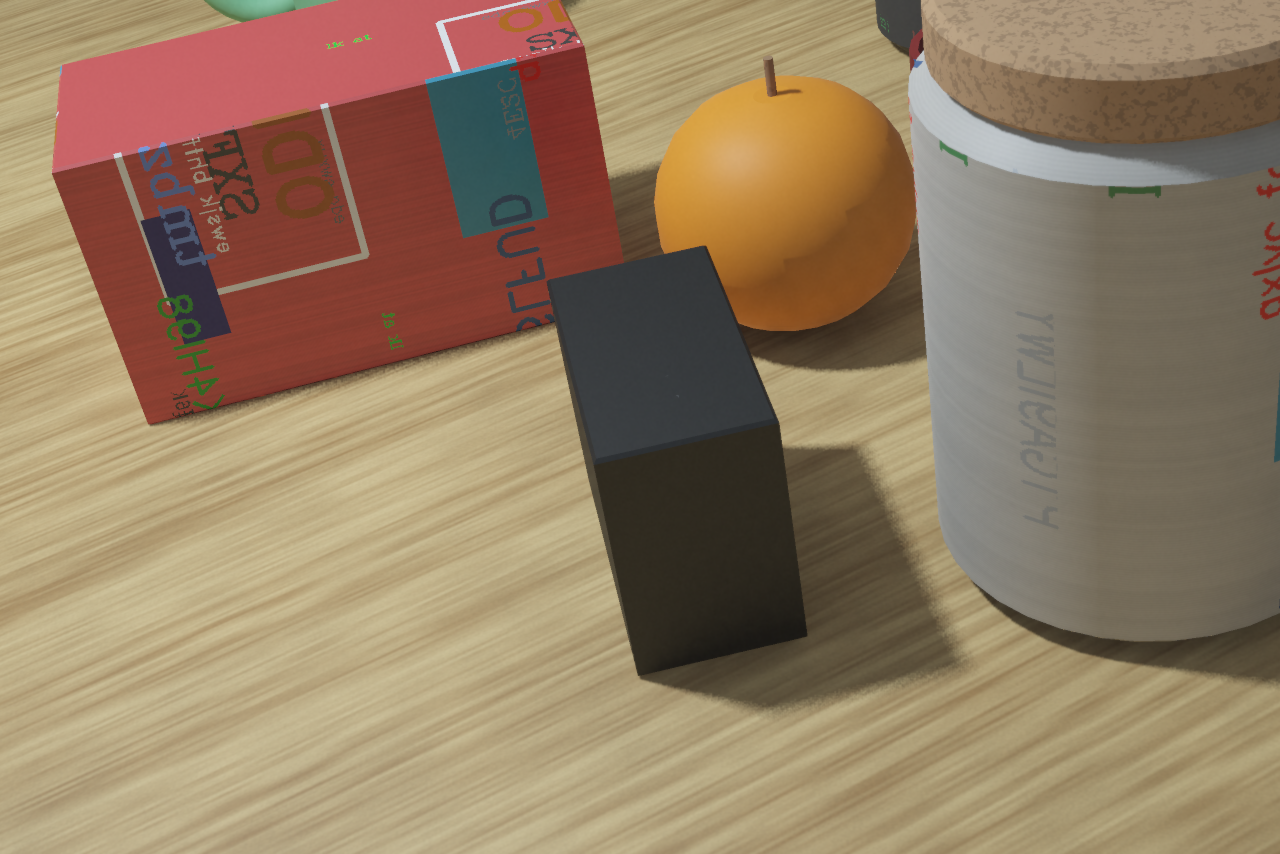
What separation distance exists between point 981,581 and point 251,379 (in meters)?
0.215

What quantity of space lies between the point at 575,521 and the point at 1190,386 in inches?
6.31

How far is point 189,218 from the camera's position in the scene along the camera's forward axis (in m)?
0.472

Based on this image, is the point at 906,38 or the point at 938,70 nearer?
the point at 938,70

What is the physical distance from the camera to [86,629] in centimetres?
43.6

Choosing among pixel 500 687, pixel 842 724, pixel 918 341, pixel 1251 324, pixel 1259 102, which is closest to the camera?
pixel 1259 102

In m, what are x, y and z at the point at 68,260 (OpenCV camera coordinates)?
(-0.183, -0.053, 0.588)

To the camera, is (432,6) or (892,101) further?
(892,101)

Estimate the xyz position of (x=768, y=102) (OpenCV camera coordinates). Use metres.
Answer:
(0.032, -0.082, 0.463)

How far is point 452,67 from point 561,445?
10.0 centimetres

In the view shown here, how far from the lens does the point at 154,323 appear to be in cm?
48.6

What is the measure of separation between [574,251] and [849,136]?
87mm

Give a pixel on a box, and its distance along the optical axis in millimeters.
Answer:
(331, 190), 476 millimeters

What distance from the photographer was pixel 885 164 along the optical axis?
46.0cm

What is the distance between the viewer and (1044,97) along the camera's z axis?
1.027ft

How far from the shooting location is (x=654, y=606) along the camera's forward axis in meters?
0.384

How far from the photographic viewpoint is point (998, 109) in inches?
12.65

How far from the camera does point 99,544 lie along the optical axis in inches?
18.22
